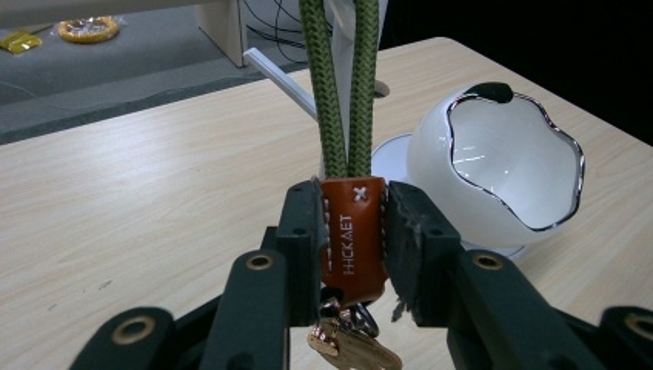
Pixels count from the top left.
1. Does the spot at (23, 213) lie farther from the camera than the spot at (322, 57)?
Yes
2. Measure the straight-line distance from the bowl at pixel (499, 173) to the keychain at pixel (351, 232). I need it in m. No need to be exact.
Approx. 0.28 m
3. The bowl at pixel (499, 173) — depth? I need it in m. No need to be exact.
Approx. 0.32 m
4. Say which is more distant from the camera: the keychain at pixel (351, 232) or the spot at (190, 204).
The spot at (190, 204)
5. Tell me the distance from the viewpoint to the spot at (228, 33). I need it in m. No need to be exact.
Approx. 1.67 m
6. Straight-line distance, the spot at (143, 102) to the spot at (85, 90)? I need it in m. No need to be exact.
Approx. 0.27 m
